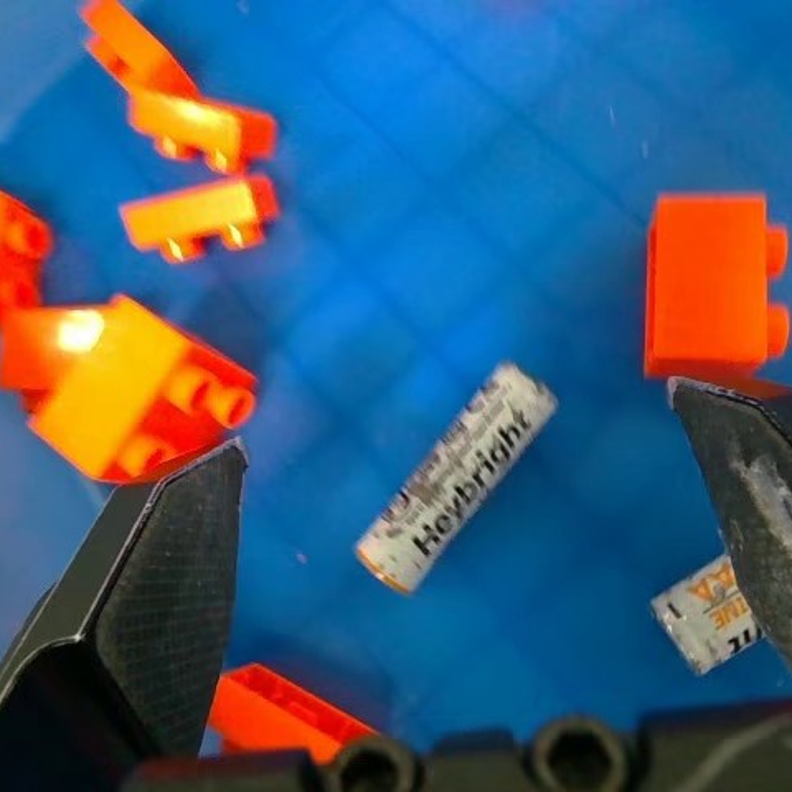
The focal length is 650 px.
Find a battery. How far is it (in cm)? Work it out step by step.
Pixel: (401, 545)
Opposite edges: (377, 577), (533, 380)
Span in pixels = sqrt((533 - 377)**2 + (577 - 380)**2) = 251 px
Physical span ~ 4.8 cm
Depth = focal length * physical span / span in pixels = 650 * 4.8 / 251 = 12.4 cm
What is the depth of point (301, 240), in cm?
15.4
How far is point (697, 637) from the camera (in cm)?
11.2
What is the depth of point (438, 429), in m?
0.140
